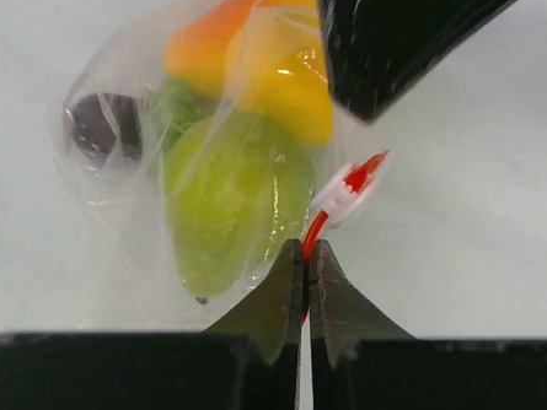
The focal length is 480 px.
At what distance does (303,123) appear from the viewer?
238 mm

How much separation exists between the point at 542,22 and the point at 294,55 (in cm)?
16.5

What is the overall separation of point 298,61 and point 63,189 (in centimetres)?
21.8

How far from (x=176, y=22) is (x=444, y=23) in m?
0.302

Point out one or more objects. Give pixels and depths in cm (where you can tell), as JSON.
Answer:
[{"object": "zip-top bag", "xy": [130, 253], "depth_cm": 33.6}, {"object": "fake food", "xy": [247, 118], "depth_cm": 23.7}, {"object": "white slider", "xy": [342, 192]}]

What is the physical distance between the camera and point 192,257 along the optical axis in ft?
0.730

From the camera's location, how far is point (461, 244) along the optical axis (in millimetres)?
272

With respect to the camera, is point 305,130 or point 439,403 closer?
point 439,403

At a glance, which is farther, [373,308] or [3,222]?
[3,222]

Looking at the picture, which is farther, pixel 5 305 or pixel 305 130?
pixel 5 305

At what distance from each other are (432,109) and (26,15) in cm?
33.3

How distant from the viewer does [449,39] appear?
85 mm

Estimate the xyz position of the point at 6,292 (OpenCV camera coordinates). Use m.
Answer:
(-0.196, 0.064, 0.365)

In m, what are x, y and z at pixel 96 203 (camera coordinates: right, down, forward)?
(-0.126, -0.002, 0.350)

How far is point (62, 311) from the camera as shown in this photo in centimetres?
34.8

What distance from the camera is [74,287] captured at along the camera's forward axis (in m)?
0.347

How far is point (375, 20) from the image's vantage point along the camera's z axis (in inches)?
3.40

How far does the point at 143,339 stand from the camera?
0.112 feet
